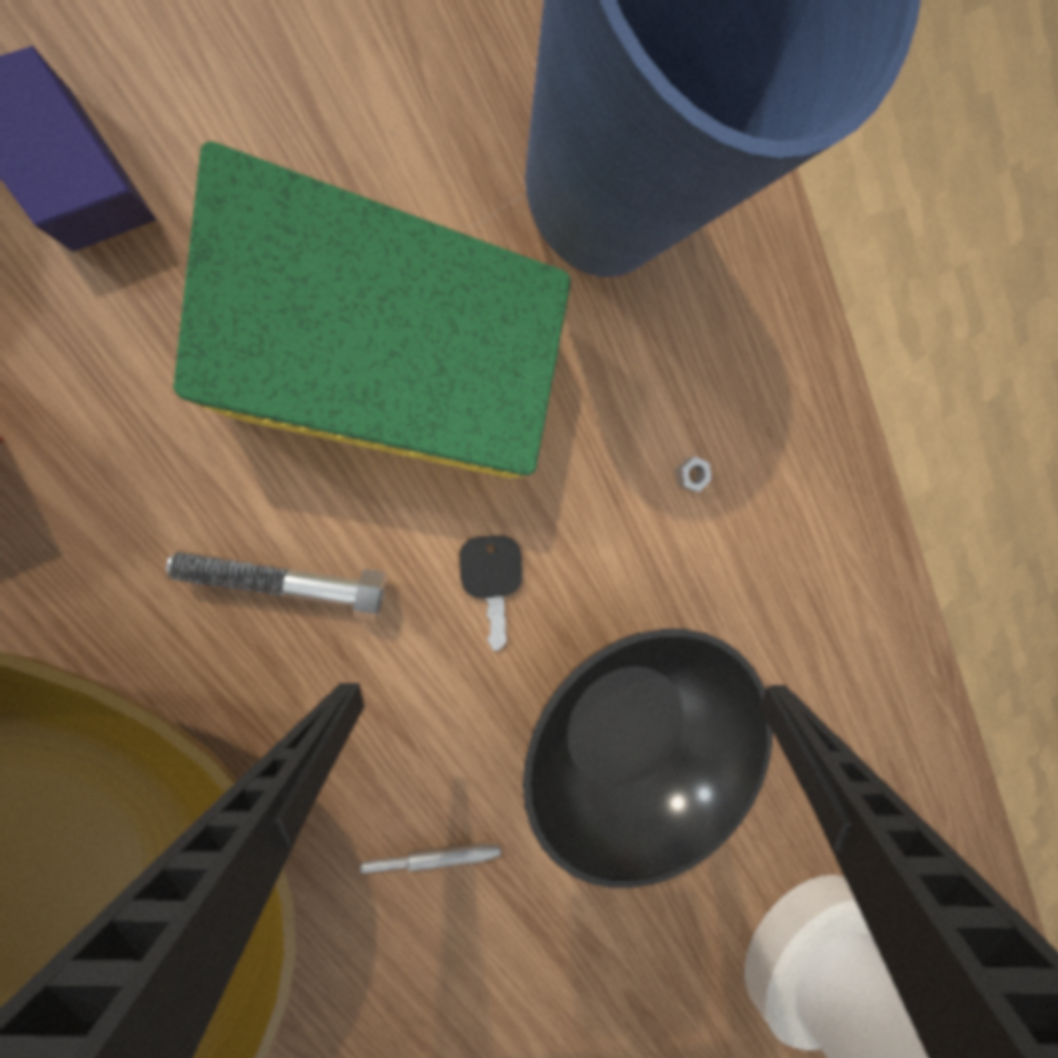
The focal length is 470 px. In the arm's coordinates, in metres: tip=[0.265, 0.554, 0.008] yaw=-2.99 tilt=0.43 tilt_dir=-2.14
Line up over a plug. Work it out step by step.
Plug: at (436, 858)
Going straight down, the gripper lands at: (504, 610)
Error right in the picture ≈ -0.029 m
Error up in the picture ≈ -0.100 m
Picture right, in the arm's axes = (cos(yaw), sin(yaw)) = (cos(-2.99), sin(-2.99)) = (-0.989, -0.151)
Picture up, in the arm's axes = (-sin(yaw), cos(yaw)) = (0.151, -0.989)
Move = error right * picture right + error up * picture up = -0.029 * (-0.989, -0.151) + (-0.100) * (0.151, -0.989) = (0.014, 0.103) m
Goal = tip + move = (0.265, 0.554) + (0.014, 0.103) = (0.279, 0.657) m
Length of the move = sqrt(0.014^2 + 0.103^2) = 0.104 m
Already lined up (within 0.02 m)? 0.104 >= 0.02, so no
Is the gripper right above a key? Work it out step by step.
Key: at (490, 577)
Going straight down, the gripper lands at: (504, 610)
Error right in the picture ≈ -0.005 m
Error up in the picture ≈ 0.015 m
Picture right, in the arm's axes = (cos(yaw), sin(yaw)) = (cos(-2.99), sin(-2.99)) = (-0.989, -0.151)
Picture up, in the arm's axes = (-sin(yaw), cos(yaw)) = (0.151, -0.989)
Move = error right * picture right + error up * picture up = -0.005 * (-0.989, -0.151) + 0.015 * (0.151, -0.989) = (0.007, -0.014) m
Goal = tip + move = (0.265, 0.554) + (0.007, -0.014) = (0.272, 0.540) m
Length of the move = sqrt(0.007^2 + (-0.014)^2) = 0.016 m
Lined up (within 0.02 m)? 0.016 < 0.02, so yes
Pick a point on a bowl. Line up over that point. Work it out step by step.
Bowl: at (647, 757)
Going straight down, the gripper lands at: (504, 610)
Error right in the picture ≈ 0.066 m
Error up in the picture ≈ -0.073 m
Picture right, in the arm's axes = (cos(yaw), sin(yaw)) = (cos(-2.99), sin(-2.99)) = (-0.989, -0.151)
Picture up, in the arm's axes = (-sin(yaw), cos(yaw)) = (0.151, -0.989)
Move = error right * picture right + error up * picture up = 0.066 * (-0.989, -0.151) + (-0.073) * (0.151, -0.989) = (-0.076, 0.062) m
Goal = tip + move = (0.265, 0.554) + (-0.076, 0.062) = (0.189, 0.616) m
Length of the move = sqrt((-0.076)^2 + 0.062^2) = 0.098 m
Already lined up (within 0.02 m)? 0.098 >= 0.02, so no
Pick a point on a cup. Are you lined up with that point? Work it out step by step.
Cup: at (667, 155)
Going straight down, the gripper lands at: (504, 610)
Error right in the picture ≈ 0.025 m
Error up in the picture ≈ 0.123 m
Picture right, in the arm's axes = (cos(yaw), sin(yaw)) = (cos(-2.99), sin(-2.99)) = (-0.989, -0.151)
Picture up, in the arm's axes = (-sin(yaw), cos(yaw)) = (0.151, -0.989)
Move = error right * picture right + error up * picture up = 0.025 * (-0.989, -0.151) + 0.123 * (0.151, -0.989) = (-0.006, -0.125) m
Goal = tip + move = (0.265, 0.554) + (-0.006, -0.125) = (0.259, 0.429) m
Length of the move = sqrt((-0.006)^2 + (-0.125)^2) = 0.125 m
Lined up (within 0.02 m)? 0.125 >= 0.02, so no
